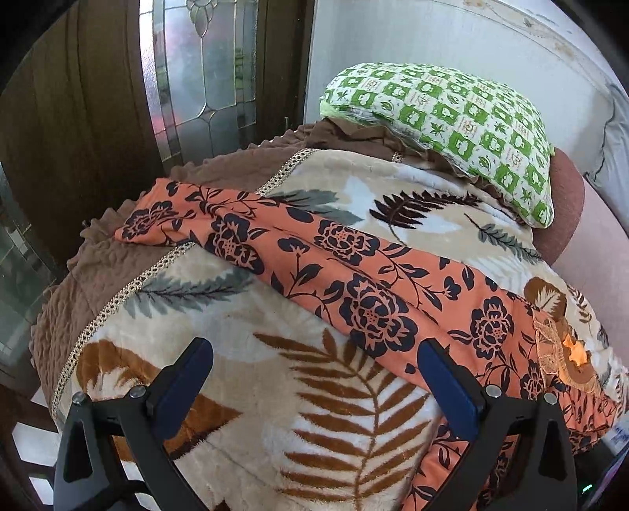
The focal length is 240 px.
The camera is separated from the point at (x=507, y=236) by 0.311 metres.
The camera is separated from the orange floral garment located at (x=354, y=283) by 0.193 metres.
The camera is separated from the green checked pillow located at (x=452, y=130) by 0.305 metres.
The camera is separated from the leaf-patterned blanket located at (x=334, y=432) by 0.150 metres.
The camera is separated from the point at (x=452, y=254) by 0.272 metres.
